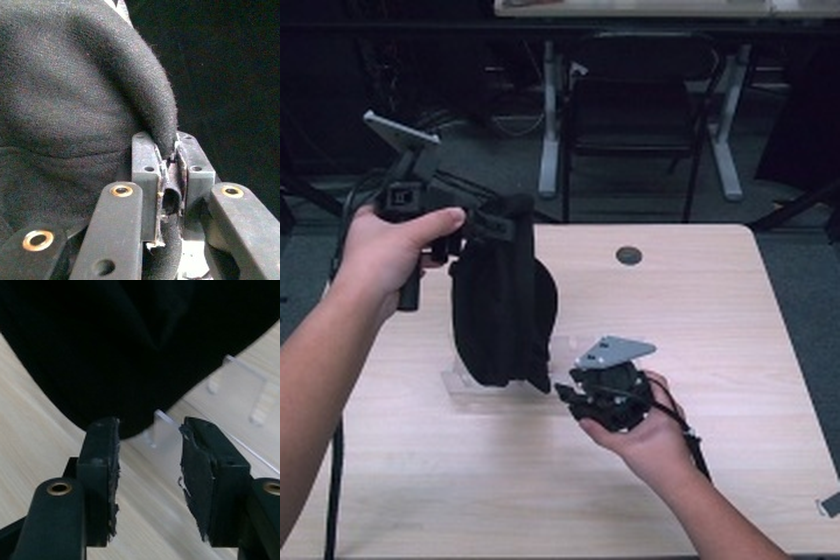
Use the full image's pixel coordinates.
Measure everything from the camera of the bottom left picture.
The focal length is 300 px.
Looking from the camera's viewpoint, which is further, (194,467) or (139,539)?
(139,539)

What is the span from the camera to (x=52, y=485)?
0.07 metres

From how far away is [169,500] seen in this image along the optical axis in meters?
0.21

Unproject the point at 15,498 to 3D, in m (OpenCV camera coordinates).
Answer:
(-0.087, 0.056, 0.205)

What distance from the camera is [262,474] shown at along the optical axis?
0.22m

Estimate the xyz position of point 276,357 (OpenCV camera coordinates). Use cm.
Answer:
(13.0, -6.0, 29.3)

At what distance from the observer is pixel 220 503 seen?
79mm

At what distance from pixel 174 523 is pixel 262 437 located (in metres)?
0.10

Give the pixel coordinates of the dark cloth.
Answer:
(136,334)

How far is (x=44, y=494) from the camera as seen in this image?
2.59 inches

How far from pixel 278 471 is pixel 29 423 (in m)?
0.19

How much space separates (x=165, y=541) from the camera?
195mm

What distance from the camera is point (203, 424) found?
100 mm

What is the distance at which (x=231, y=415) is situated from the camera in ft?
0.82

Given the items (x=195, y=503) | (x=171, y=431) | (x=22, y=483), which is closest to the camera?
(x=195, y=503)

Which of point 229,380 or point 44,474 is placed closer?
point 44,474

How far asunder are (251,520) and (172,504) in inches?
5.59
